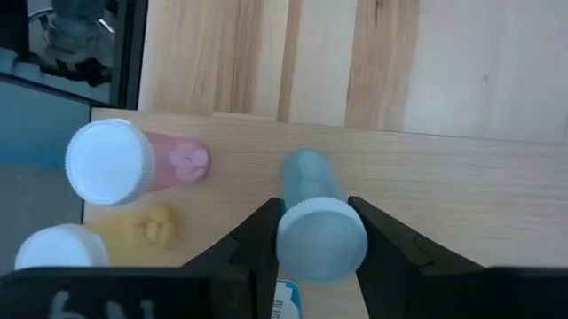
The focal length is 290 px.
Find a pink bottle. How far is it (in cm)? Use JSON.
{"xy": [127, 162], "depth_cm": 8.6}
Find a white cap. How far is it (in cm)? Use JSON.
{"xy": [109, 156], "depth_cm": 8.6}
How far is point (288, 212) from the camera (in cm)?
8.0
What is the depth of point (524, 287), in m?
0.036
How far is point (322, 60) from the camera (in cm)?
18.6
